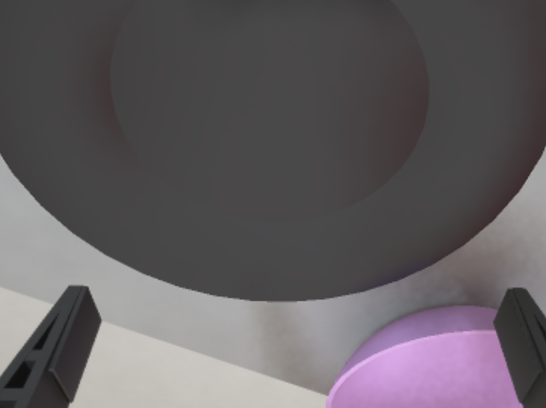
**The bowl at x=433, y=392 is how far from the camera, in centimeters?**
35.0 cm.

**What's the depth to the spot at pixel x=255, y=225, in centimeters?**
25.5 cm from the camera.

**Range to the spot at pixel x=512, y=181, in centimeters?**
It's 21.3 cm away.

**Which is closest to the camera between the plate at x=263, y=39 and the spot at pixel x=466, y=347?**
The plate at x=263, y=39 is closest.

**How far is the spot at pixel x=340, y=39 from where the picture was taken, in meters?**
Depth: 0.187 m.

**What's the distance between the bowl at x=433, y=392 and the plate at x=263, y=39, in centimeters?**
I'd say 27.3 cm.

